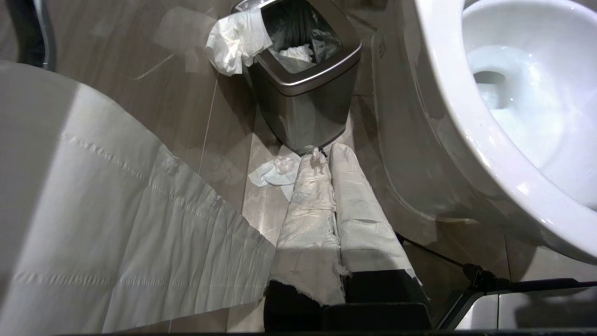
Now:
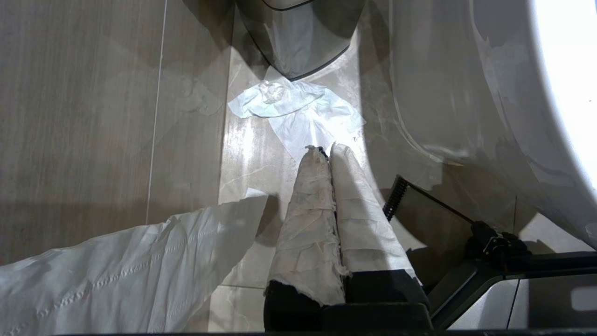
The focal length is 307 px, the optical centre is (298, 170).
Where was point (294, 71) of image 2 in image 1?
[301, 148]
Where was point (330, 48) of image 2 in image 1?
[329, 131]
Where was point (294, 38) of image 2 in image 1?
[300, 119]
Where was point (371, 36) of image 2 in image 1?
[362, 122]
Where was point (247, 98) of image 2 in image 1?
[264, 170]
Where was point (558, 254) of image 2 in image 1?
[533, 280]
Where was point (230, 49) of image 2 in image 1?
[252, 134]
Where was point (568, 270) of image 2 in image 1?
[541, 287]
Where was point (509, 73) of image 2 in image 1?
[437, 118]
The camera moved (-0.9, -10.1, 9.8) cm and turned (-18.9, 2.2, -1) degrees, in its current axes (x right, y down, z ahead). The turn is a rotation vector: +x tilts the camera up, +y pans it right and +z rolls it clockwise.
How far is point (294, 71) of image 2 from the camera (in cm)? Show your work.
Same point in image 1: (301, 148)
Lens distortion: small
With the camera's turn undone = (301, 148) rotated by (18.9, -2.2, 1) degrees = (290, 40)
Parallax in y = 40 - 71 = -31 px
Pixels from centre = 40 - 170 = -130 px
Depth = (focal length × move down - pixels from centre × move ahead) / parallax = (307 × (-10.1) - (-130) × 9.8) / (-31) = (-3100.7 - (-1274)) / (-31) = -1826.7 / (-31) = 58.9 cm
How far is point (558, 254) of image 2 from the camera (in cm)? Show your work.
Same point in image 1: (533, 280)
Lens distortion: small
With the camera's turn undone = (533, 280) rotated by (18.9, -2.2, 1) degrees = (501, 176)
Parallax in y = 176 - 254 = -78 px
Pixels from centre = 176 - 170 = 6 px
Depth = (focal length × move down - pixels from centre × move ahead) / parallax = (307 × (-10.1) - 6 × 9.8) / (-78) = (-3100.7 - 58.8) / (-78) = -3159.5 / (-78) = 40.5 cm
